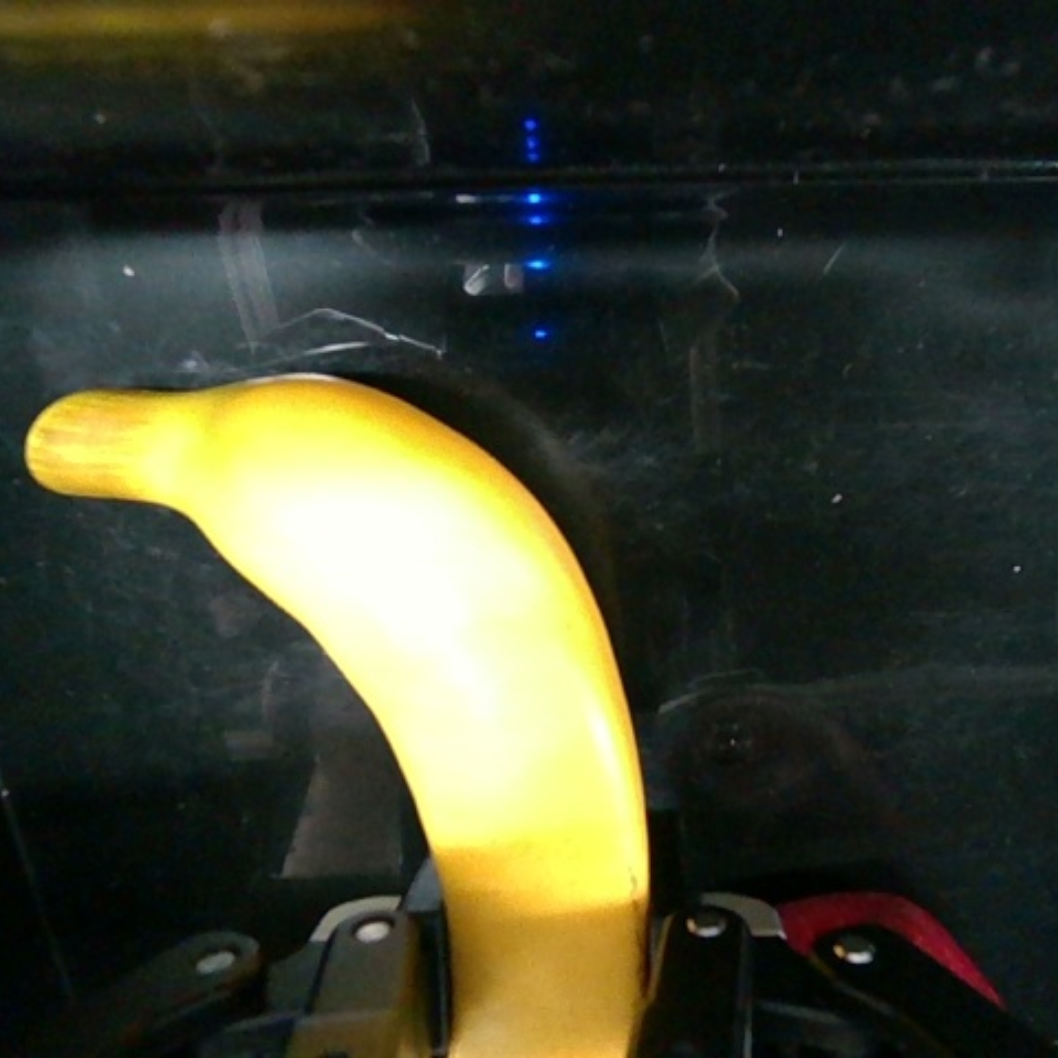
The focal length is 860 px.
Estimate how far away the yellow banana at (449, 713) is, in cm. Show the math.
True span ≈ 10.6 cm
Opposite edges: (214, 390), (641, 977)
Span in the image = √((641 - 214)² + (977 - 390)²) = 726 px
Depth = focal length × true span / span in the image = 860 × 10.6 / 726 = 12.6 cm
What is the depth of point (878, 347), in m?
0.151
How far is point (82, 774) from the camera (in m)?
0.174
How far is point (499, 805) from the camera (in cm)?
12.0
